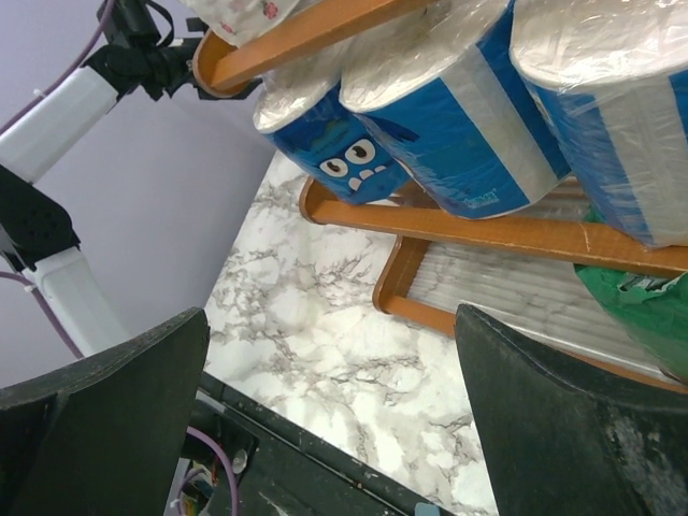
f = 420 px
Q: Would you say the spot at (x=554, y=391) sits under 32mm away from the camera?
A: No.
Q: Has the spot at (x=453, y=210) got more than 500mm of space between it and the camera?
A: No.
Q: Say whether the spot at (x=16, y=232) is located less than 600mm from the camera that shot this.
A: Yes.
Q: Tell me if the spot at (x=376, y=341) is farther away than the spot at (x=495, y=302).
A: Yes.
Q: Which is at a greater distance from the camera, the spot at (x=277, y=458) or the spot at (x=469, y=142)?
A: The spot at (x=277, y=458).
